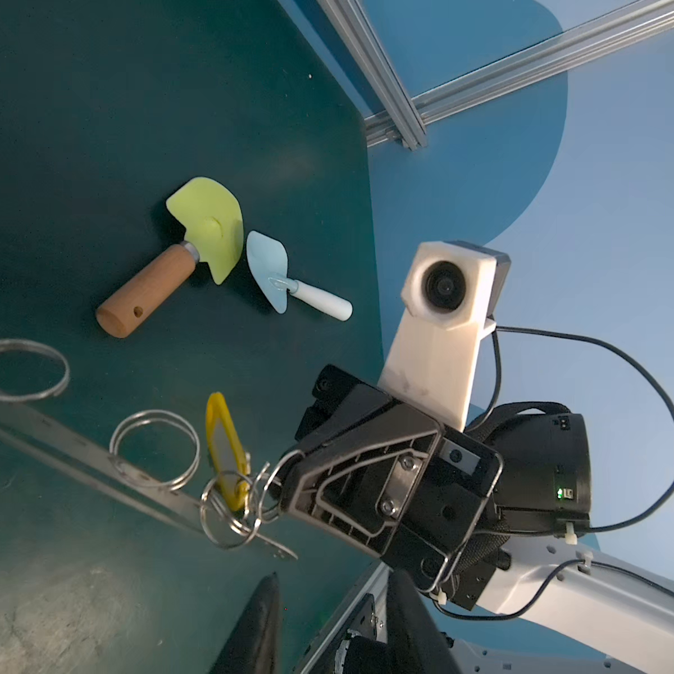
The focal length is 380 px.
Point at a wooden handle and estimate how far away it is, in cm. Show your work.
Location: (130, 305)
Opposite edges: (104, 329), (190, 253)
Apparent size = sqrt((190 - 104)^2 + (329 - 253)^2) = 115 px
Real size ≈ 7.8 cm
Depth = focal length * real size / apparent size = 380 * 7.8 / 115 = 25.8 cm
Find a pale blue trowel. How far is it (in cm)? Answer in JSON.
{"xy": [268, 260], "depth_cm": 38.4}
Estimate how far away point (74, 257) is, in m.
0.229
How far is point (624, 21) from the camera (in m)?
0.524
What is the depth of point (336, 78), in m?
0.568
